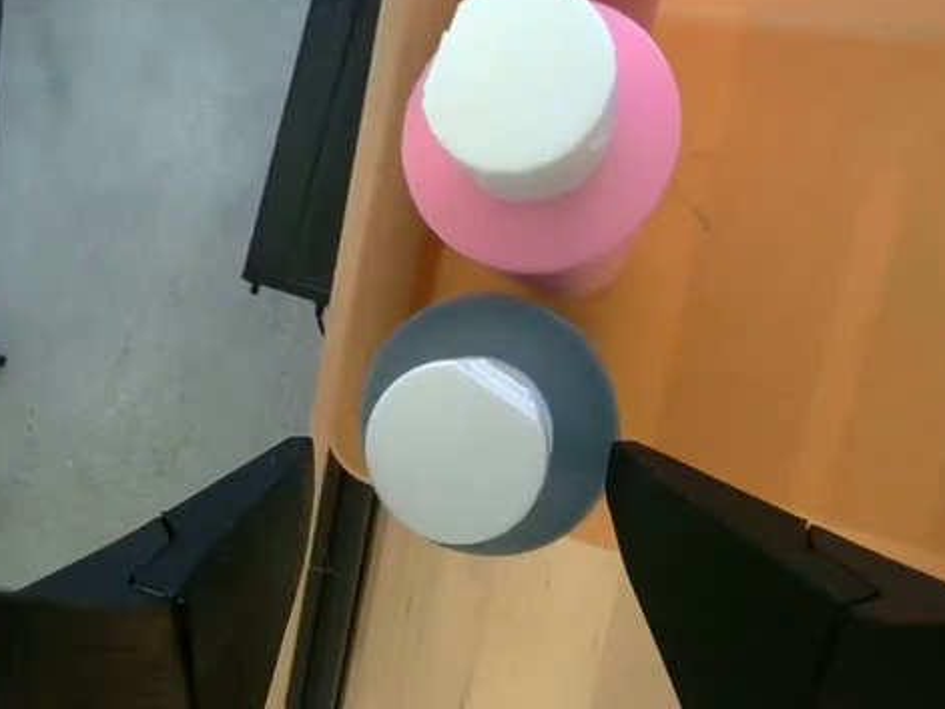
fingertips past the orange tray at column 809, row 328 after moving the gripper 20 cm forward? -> Yes.
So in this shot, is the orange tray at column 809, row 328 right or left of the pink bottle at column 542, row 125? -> Right.
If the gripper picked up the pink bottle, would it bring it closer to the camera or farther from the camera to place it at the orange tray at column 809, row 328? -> Farther.
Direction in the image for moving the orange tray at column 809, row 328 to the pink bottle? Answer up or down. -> Up.
